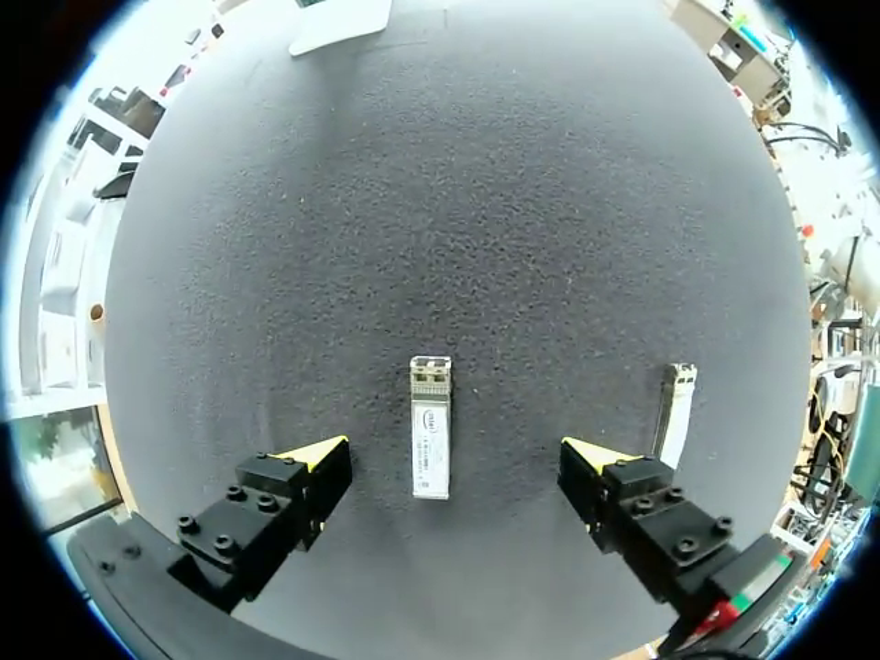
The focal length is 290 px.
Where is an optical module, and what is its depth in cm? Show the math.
Location: (431, 446)
Edges: (411, 428), (450, 428)
Apparent size = 450 - 411 = 39 px
True size ≈ 1.4 cm
Distance = focal length × true size / apparent size = 290 × 1.4 / 39 = 10.4 cm
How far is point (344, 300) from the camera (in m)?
0.108
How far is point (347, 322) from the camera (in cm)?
10.8
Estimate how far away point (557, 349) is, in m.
0.105
